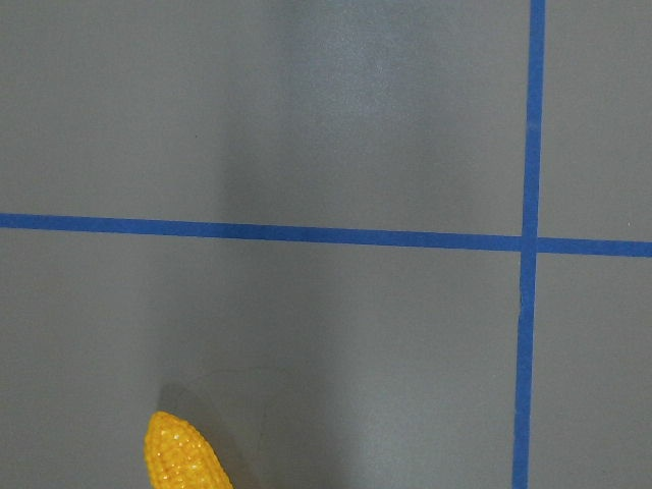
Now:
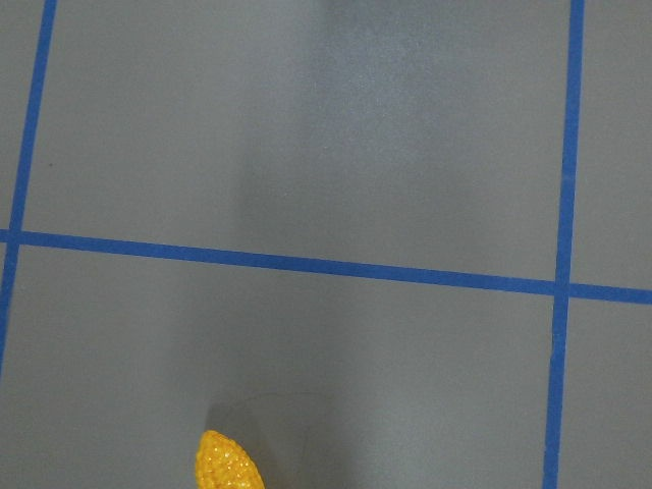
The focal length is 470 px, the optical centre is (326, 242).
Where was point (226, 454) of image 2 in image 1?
[176, 436]
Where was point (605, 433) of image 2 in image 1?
[577, 392]
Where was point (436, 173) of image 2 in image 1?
[393, 125]
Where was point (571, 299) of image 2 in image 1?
[538, 254]
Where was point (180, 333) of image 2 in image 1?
[124, 310]
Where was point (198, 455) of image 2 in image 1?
[146, 439]
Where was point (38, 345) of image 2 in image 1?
out of view
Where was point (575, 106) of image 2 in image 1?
[539, 47]
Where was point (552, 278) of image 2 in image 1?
[519, 233]
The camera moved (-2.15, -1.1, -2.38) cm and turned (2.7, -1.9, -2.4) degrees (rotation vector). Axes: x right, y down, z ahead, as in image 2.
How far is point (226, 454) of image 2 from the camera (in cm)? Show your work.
In image 1: (176, 436)
Lens distortion: small
Without the rotation = (176, 436) rotated by (-2.7, 1.9, 2.4) degrees = (182, 454)
Disparity in x = 182 - 226 = -44 px
Pixels from centre = 182 - 326 = -144 px
Depth = (focal length * move right - pixels from centre * move ahead) / disparity = (470 * (-2.15) - (-144) * (-2.38)) / (-44) = (-1010.5 - 342.72) / (-44) = -1353.22 / (-44) = 30.8 cm
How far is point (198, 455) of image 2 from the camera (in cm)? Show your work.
In image 1: (146, 439)
Lens distortion: small
Without the rotation = (146, 439) rotated by (-2.7, 1.9, 2.4) degrees = (152, 455)
Disparity in x = 152 - 198 = -46 px
Pixels from centre = 152 - 326 = -174 px
Depth = (focal length * move right - pixels from centre * move ahead) / disparity = (470 * (-2.15) - (-174) * (-2.38)) / (-46) = (-1010.5 - 414.12) / (-46) = -1424.62 / (-46) = 31.0 cm
